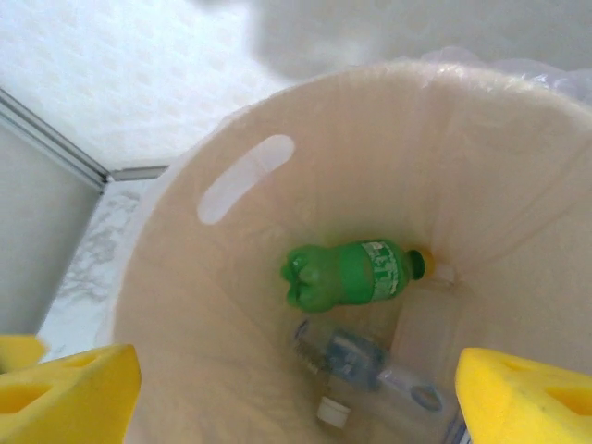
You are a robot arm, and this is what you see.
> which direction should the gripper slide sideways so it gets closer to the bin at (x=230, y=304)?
Left
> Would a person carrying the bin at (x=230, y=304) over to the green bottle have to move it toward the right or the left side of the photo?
Right
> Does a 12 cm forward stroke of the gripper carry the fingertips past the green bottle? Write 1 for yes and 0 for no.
0
